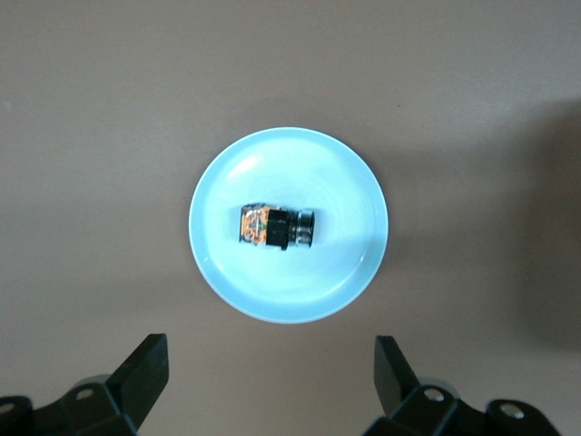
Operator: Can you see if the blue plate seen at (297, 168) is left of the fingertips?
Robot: No.
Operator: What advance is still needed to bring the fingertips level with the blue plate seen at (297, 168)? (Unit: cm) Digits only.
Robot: 17.4
